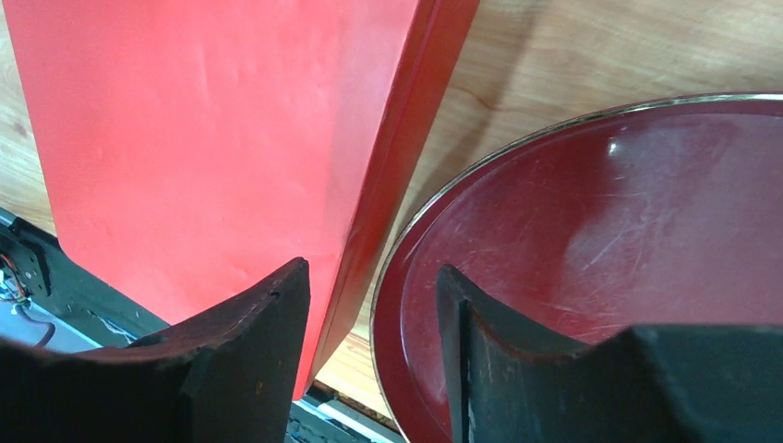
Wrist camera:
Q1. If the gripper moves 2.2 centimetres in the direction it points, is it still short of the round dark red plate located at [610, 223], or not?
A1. yep

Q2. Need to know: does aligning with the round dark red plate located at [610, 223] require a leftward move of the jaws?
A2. nope

